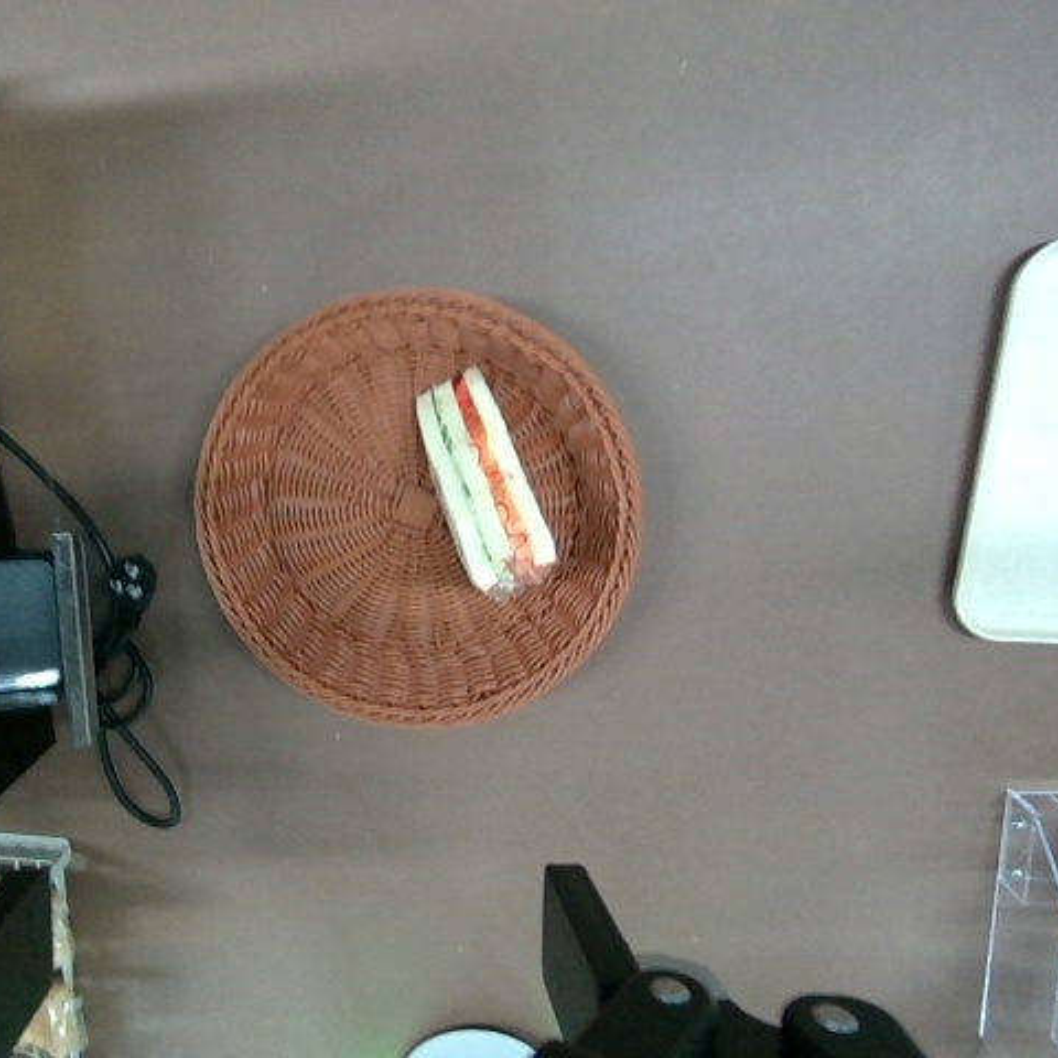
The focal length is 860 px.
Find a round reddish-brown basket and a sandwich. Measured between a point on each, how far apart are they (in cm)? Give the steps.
Round reddish-brown basket: at (303, 574), depth ≈ 61.0 cm
Sandwich: at (483, 481), depth ≈ 50.9 cm
Gap in the image plane ≈ 13.4 cm
Depth gap = 61.0 - 50.9 = 10.1 cm
Straight-line distance = √(gap in the image plane² + depth gap²) = √(13.4² + 10.1²) = 16.8 cm
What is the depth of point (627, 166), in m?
0.54
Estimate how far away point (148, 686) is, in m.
0.66
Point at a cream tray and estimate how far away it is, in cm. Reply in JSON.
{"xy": [1039, 441], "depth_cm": 55.1}
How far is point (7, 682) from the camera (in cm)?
59.9
